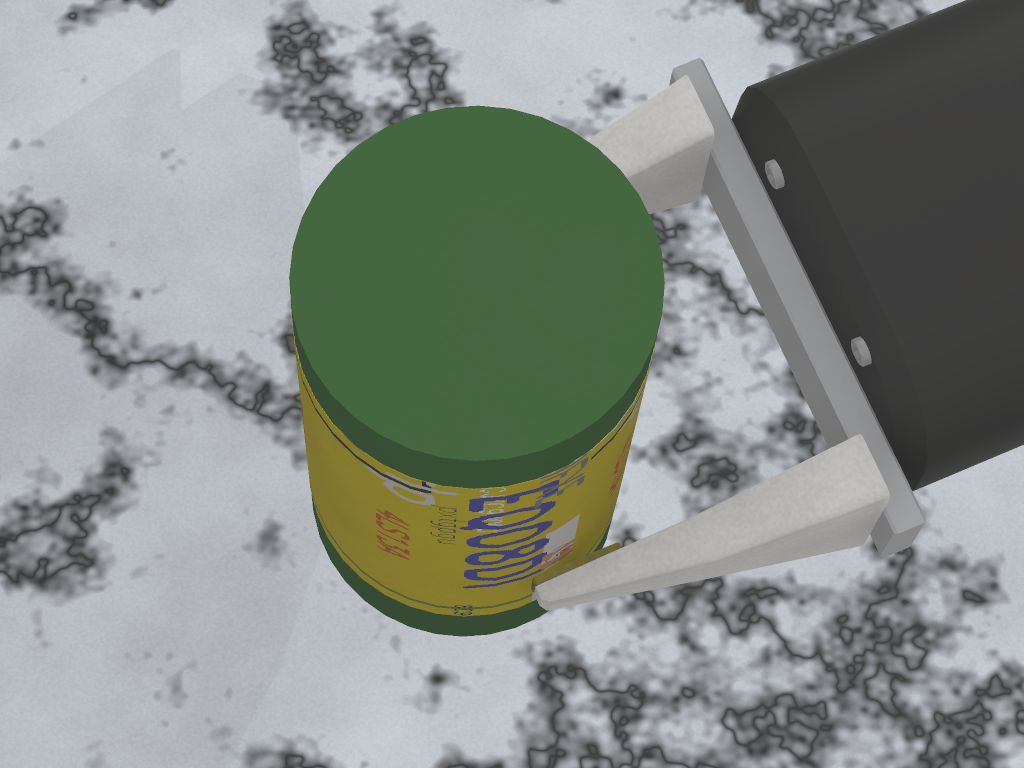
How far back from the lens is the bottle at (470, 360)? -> 45.4 centimeters
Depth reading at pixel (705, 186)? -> 55.7 centimeters
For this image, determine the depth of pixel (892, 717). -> 71.8 centimeters
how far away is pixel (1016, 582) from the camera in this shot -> 73.7 centimeters
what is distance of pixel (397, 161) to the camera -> 46.2 centimeters
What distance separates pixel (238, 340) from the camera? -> 77.4 centimeters
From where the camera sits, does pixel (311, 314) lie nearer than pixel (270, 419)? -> Yep
